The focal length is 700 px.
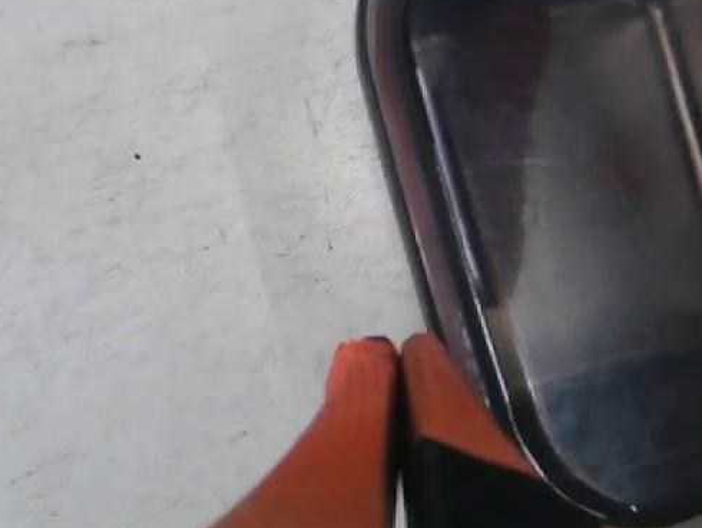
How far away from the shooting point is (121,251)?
0.664ft

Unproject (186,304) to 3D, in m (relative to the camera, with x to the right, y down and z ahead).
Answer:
(-0.046, 0.011, 0.205)

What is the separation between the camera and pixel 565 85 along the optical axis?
0.222 meters

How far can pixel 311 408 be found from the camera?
210 millimetres

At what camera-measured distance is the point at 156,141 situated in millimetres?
204

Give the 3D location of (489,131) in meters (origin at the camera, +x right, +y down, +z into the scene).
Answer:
(0.044, -0.042, 0.218)

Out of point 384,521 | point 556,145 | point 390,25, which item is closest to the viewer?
point 384,521

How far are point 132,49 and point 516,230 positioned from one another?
127 millimetres

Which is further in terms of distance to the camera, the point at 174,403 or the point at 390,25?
the point at 174,403

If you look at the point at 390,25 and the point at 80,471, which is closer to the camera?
the point at 390,25

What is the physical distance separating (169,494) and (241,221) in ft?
0.252

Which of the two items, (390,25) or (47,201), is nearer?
(390,25)

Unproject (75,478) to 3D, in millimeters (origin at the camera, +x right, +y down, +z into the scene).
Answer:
(-73, 57, 200)

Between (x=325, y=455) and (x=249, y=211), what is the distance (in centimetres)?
13.3

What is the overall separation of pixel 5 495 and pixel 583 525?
0.574ft

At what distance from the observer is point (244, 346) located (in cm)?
20.7

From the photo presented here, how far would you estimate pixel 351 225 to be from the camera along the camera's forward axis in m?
0.212

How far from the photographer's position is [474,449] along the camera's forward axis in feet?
0.272

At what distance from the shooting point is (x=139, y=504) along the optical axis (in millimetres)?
203

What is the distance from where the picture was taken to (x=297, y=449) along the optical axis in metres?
0.085

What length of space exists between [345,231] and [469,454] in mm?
135

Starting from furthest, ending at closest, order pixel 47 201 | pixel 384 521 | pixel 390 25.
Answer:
pixel 47 201
pixel 390 25
pixel 384 521

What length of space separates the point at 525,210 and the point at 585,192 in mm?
21
